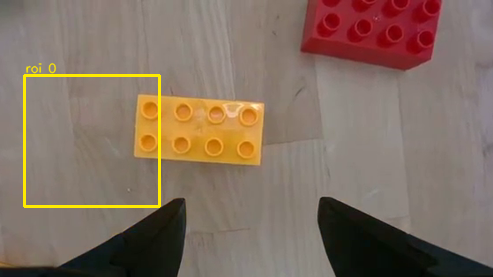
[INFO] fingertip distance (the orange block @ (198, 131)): 2 inches
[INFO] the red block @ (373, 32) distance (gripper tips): 4 inches
